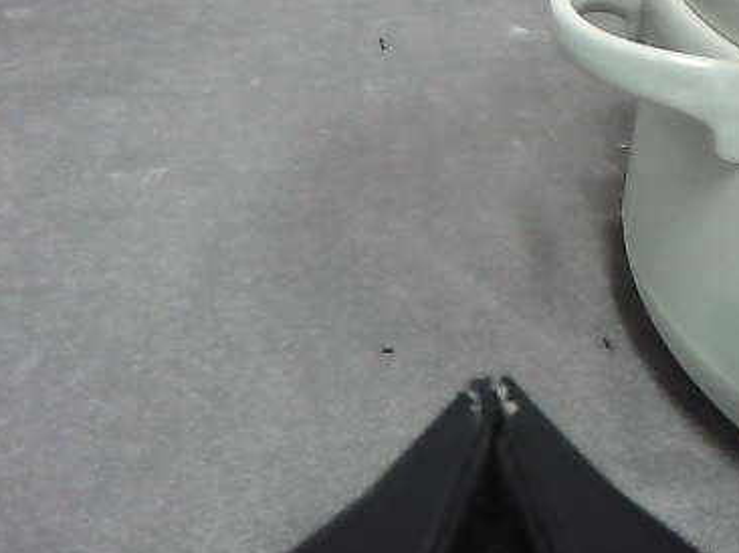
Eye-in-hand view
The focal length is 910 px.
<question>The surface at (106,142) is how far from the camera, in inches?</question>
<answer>That's 17.0 in.</answer>
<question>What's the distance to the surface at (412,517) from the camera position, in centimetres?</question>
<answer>Estimated at 9.2 cm.</answer>
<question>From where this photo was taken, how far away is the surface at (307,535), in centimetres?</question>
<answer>Maybe 25.3 cm.</answer>
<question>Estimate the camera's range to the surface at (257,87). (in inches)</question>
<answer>Close to 18.3 in.</answer>
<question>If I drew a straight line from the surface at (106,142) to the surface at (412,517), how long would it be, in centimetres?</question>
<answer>The distance is about 37.0 cm.</answer>
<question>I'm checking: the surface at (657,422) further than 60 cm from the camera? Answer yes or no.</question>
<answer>No.</answer>
